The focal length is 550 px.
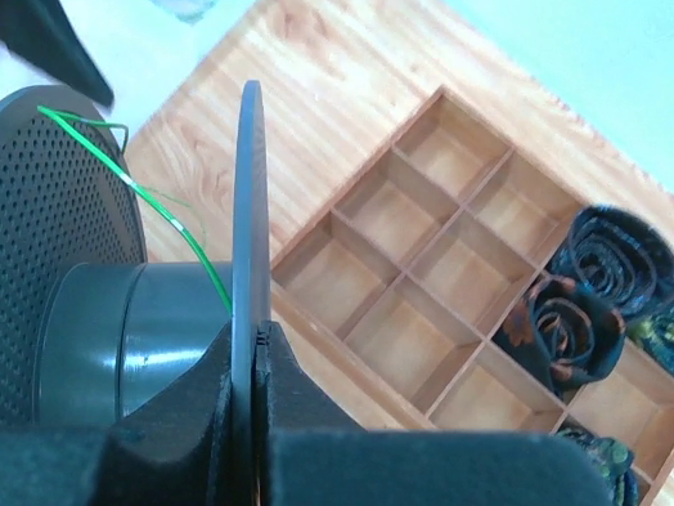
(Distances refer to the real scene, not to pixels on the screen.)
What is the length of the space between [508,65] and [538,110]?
61 mm

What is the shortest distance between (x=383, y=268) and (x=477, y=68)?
0.271 meters

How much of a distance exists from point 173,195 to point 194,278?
360 millimetres

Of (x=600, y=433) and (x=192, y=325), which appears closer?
(x=192, y=325)

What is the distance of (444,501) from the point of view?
0.031m

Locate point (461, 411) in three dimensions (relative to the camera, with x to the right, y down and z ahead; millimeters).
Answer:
(105, 136, 488)

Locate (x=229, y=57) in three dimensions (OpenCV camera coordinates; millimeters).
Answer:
(-111, -200, 560)

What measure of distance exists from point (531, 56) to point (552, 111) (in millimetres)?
63

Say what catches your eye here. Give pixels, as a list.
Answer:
- thin green cable (138,191)

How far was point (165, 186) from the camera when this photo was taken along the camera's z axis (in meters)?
0.502

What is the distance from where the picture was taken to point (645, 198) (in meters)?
0.603

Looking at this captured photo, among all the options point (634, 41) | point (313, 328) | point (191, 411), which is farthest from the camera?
point (634, 41)

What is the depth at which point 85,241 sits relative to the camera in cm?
17.0

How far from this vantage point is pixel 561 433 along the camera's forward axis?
0.452 meters

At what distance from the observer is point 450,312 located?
0.468 meters

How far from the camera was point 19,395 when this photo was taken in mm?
133

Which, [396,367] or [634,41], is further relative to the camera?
[634,41]

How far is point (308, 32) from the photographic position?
1.935 feet
